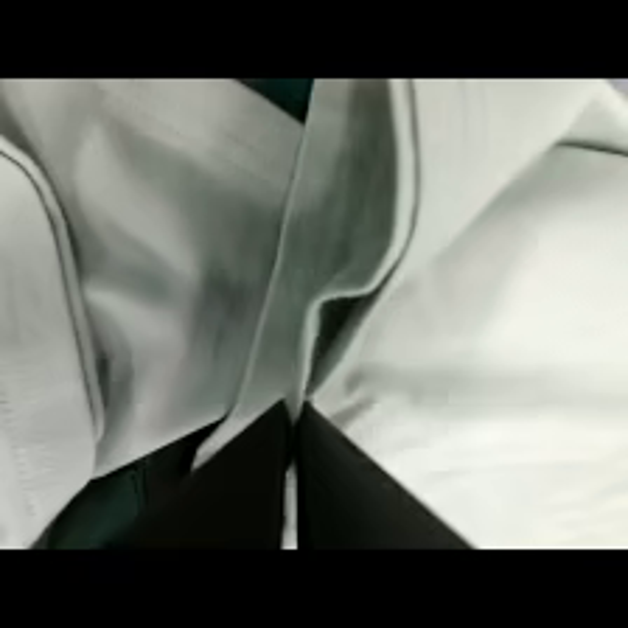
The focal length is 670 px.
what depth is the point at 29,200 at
169 mm or so.

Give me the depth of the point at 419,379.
The depth is 221 mm.

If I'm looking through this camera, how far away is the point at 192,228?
Looks like 186 mm.

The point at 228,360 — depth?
It's roughly 204 mm from the lens.

